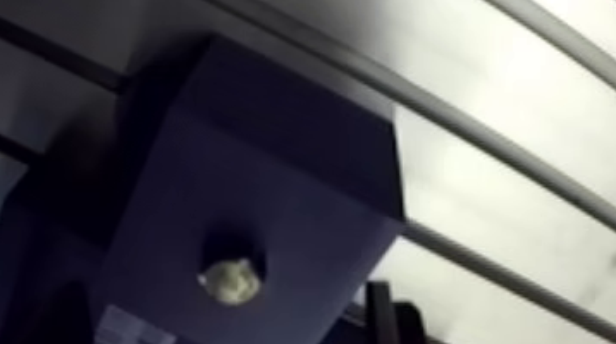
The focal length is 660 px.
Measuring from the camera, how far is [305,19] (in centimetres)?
23.1

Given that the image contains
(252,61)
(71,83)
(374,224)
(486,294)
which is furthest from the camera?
(486,294)

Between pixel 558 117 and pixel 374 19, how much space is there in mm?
80

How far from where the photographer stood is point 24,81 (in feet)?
0.817

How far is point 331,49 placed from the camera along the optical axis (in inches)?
9.48

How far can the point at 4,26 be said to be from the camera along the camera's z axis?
244 millimetres

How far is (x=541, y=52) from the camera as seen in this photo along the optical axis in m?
0.229

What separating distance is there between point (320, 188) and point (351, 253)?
0.92 inches

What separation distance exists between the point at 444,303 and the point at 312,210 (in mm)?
126

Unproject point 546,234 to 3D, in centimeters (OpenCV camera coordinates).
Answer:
(10.1, 2.6, 26.6)

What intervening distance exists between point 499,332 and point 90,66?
0.709 feet

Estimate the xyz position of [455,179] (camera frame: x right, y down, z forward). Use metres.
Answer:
(0.058, 0.003, 0.257)

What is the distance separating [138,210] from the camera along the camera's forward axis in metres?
0.190

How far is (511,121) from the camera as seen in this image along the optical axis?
0.243m

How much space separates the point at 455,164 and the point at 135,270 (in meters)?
0.128

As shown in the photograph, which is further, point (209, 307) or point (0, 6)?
point (0, 6)

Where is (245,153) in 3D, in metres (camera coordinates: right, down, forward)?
(-0.017, -0.005, 0.180)

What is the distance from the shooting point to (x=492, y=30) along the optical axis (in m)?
0.227

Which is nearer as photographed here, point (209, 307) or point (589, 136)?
point (209, 307)

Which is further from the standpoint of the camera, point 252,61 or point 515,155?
point 515,155

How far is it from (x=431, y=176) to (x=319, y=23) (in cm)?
7.5

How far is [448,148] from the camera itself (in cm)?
25.1

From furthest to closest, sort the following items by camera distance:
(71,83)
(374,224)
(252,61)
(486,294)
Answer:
(486,294) → (71,83) → (252,61) → (374,224)
